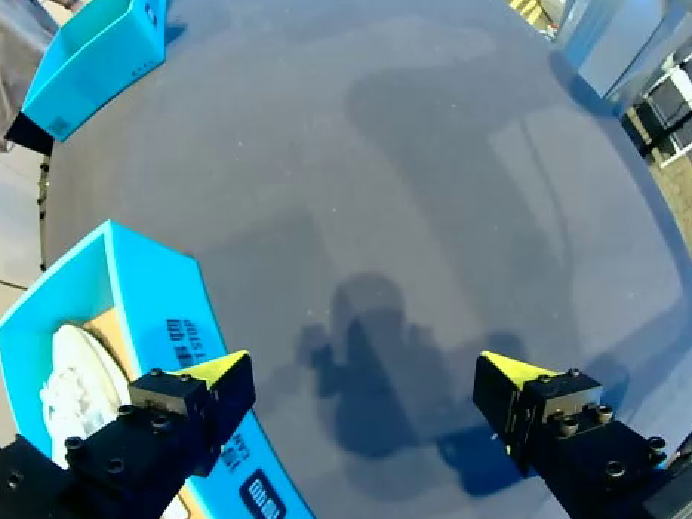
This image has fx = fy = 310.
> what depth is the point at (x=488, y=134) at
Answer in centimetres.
I'd estimate 33.3 cm.
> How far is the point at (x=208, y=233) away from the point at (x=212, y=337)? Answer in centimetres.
Just about 12.0 cm.
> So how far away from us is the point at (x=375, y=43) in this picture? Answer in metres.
Roughly 0.381 m.
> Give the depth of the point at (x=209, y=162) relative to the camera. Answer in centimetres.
Somewhere near 36.0 cm.
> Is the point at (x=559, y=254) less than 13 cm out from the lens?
No
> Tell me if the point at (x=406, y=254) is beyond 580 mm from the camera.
No
